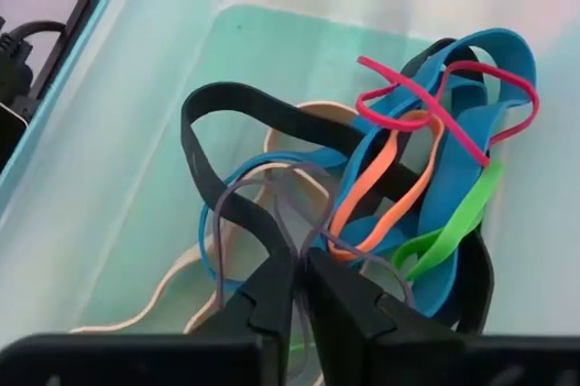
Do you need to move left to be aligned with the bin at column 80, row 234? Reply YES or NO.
YES
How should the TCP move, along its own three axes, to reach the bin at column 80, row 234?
left: 100 mm, then down: 22 mm, then forward: 62 mm
